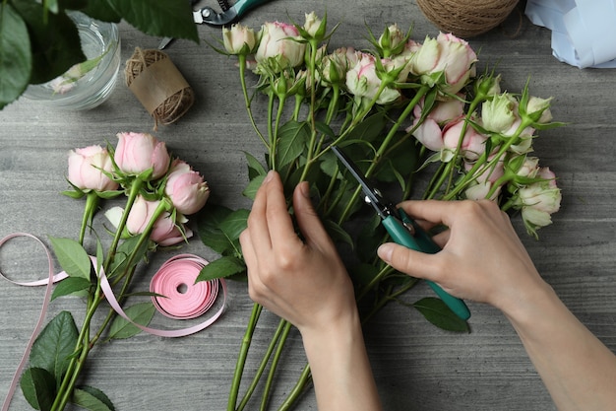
Please compute the straight-line distance between the clear glass jar at (90,80) and the pink ribbon spool at (182,288). (in inches)
9.4 inches
What gripper opening do I need for the clear glass jar at (90,80) in inches?
4.1 inches
Teleop here, how wide is the pink ribbon spool at (182,288) so I can set the jaws in inches?
2.8 inches
What length does the pruning shear at (402,231) have in inches?
8.1 inches
